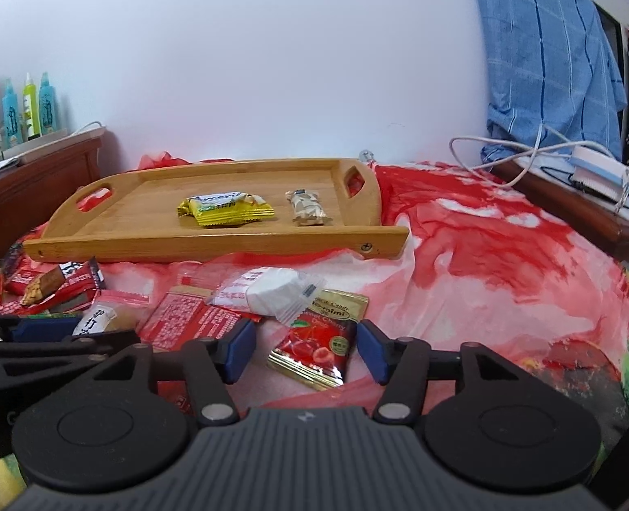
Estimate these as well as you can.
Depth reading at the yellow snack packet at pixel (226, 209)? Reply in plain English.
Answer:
Looks like 0.253m.
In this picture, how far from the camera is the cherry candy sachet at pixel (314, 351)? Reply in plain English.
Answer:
I'd estimate 0.149m.
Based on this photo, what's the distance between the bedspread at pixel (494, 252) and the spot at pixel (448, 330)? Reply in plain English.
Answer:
Roughly 0.126m.
